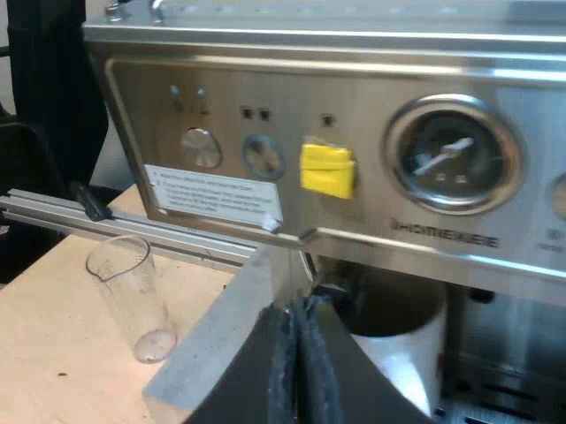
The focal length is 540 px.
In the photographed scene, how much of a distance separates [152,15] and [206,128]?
0.180ft

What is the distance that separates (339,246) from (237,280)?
29.3 cm

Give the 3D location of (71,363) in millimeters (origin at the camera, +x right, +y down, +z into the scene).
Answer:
(-209, 136, 520)

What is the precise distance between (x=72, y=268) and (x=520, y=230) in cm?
56.7

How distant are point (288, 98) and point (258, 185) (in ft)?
0.142

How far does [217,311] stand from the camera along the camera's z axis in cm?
47.9

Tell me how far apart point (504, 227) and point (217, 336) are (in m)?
0.307

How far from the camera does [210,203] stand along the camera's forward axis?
9.65 inches

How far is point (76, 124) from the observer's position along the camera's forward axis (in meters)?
1.155

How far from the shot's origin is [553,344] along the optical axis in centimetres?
35.2

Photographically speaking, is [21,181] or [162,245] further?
[21,181]

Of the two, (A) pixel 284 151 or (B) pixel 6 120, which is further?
(B) pixel 6 120

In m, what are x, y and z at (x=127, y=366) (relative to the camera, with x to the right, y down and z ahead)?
(-0.152, 0.135, 0.509)

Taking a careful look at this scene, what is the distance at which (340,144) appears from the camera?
20.3cm

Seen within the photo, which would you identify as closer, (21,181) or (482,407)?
(482,407)

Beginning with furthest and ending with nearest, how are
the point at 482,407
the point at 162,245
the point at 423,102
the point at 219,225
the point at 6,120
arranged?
the point at 6,120
the point at 162,245
the point at 482,407
the point at 219,225
the point at 423,102

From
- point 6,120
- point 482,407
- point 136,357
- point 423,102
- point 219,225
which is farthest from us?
point 6,120

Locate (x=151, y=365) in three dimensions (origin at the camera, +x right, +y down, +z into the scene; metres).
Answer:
(-0.129, 0.134, 0.506)

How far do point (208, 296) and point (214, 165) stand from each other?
1.216 feet

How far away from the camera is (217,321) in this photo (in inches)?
18.48

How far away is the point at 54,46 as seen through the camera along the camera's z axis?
3.440ft

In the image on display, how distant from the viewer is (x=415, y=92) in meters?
0.182

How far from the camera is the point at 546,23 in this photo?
17.2cm
